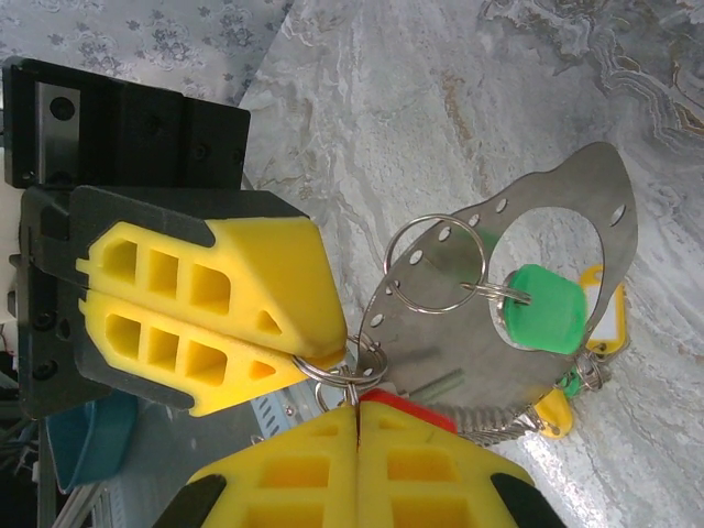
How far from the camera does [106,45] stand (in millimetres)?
514

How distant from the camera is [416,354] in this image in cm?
12.9

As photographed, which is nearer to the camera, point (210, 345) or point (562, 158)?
point (210, 345)

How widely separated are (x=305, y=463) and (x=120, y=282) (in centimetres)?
6.4

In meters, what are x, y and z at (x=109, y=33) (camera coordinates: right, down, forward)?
(-0.292, -0.276, 0.508)

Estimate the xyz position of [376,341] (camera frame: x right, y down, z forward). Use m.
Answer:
(0.006, 0.021, 0.119)

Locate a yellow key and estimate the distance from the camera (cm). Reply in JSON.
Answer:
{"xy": [603, 314], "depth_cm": 23.1}

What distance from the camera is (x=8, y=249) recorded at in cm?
12.4

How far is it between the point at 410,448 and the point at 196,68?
24.69 inches

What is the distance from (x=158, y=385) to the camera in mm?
109

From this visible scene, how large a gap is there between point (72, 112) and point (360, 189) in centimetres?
28.3

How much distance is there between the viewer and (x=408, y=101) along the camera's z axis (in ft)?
1.203

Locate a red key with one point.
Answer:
(409, 405)

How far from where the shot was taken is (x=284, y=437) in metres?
0.076

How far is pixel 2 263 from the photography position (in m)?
0.124

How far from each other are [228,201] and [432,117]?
0.271 metres

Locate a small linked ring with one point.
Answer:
(354, 380)

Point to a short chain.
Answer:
(501,424)

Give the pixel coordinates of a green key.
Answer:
[545, 308]

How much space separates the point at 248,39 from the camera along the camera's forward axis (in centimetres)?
58.5

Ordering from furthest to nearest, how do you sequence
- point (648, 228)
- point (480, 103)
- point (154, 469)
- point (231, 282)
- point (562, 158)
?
point (154, 469), point (480, 103), point (562, 158), point (648, 228), point (231, 282)

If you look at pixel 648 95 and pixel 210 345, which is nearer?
pixel 210 345

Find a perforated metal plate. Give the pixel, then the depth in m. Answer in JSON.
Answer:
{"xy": [460, 341], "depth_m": 0.140}
